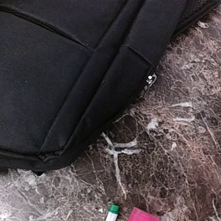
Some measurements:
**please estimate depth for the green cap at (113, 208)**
18.9 cm

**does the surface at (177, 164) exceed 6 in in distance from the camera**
Yes

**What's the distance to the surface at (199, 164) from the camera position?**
20.9 cm

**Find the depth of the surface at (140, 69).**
19.3 cm

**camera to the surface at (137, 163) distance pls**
21.3 cm

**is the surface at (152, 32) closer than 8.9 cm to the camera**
No

